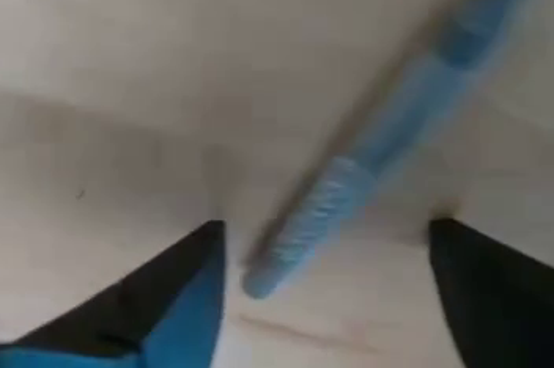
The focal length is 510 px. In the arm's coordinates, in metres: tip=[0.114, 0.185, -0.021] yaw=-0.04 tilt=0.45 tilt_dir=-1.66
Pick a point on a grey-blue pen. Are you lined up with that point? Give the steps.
Grey-blue pen: at (378, 125)
Where the gripper would land: (328, 237)
Error right in the picture ≈ 0.007 m
Error up in the picture ≈ 0.028 m
Picture right, in the arm's axes = (cos(yaw), sin(yaw)) = (cos(-0.04), sin(-0.04)) = (0.999, -0.040)
Picture up, in the arm's axes = (-sin(yaw), cos(yaw)) = (0.040, 0.999)
Move = error right × picture right + error up × picture up = 0.007 × (0.999, -0.040) + 0.028 × (0.040, 0.999) = (0.008, 0.028) m
New position = tip + move = (0.114, 0.185) + (0.008, 0.028) = (0.122, 0.213) m
Distance to move = √(0.008² + 0.028²) = 0.029 m
Lined up (within 0.02 m)? 0.029 ≥ 0.02, so no
